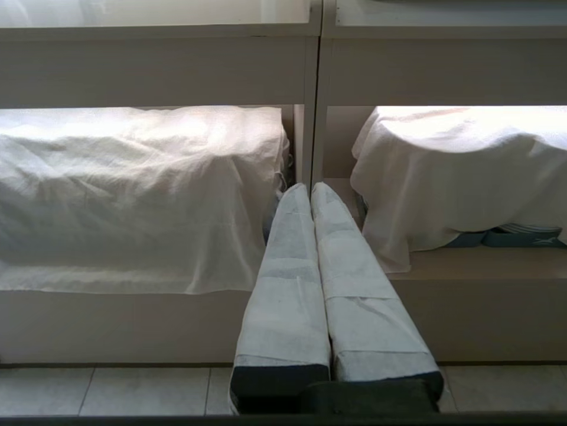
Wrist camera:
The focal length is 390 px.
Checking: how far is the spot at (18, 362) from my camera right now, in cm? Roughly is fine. Around 103 centimetres.
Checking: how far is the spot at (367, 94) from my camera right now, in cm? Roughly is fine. Around 52 centimetres.
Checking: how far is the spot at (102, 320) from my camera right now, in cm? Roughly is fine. Around 89 centimetres.
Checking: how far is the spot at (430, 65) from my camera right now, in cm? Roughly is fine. Around 49 centimetres.
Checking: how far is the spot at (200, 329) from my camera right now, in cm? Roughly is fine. Around 92 centimetres.
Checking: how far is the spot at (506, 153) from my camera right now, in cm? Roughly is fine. Around 73 centimetres.
